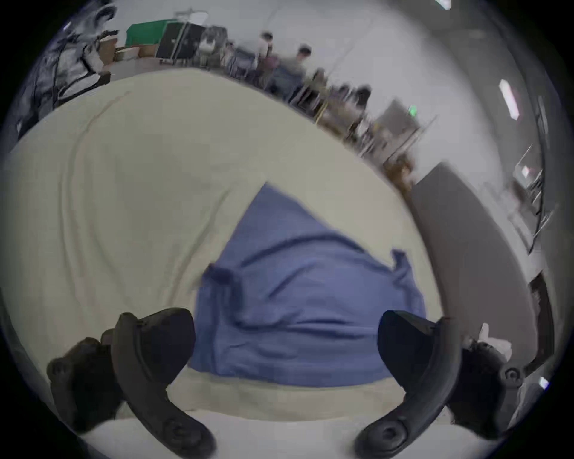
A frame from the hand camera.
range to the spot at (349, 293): 38.1cm
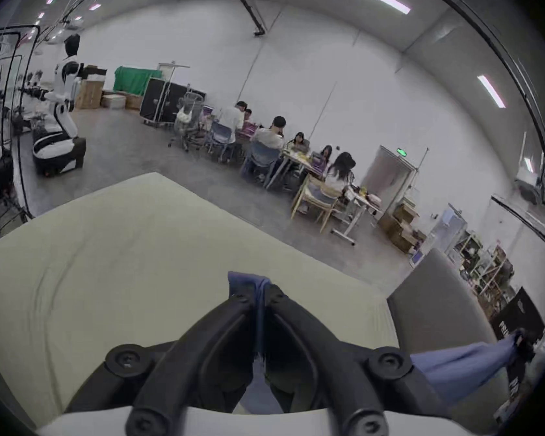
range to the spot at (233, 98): 502.6cm
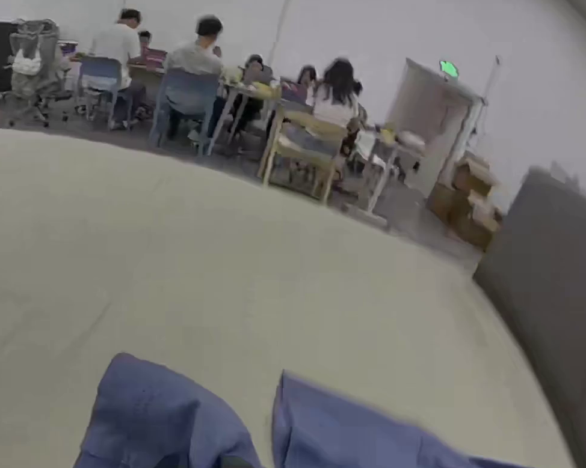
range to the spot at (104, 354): 35.2cm
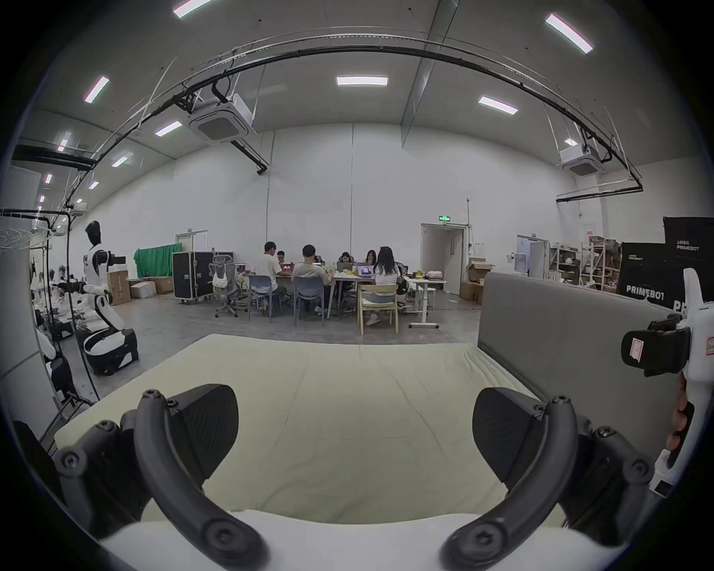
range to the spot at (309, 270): 311.8cm
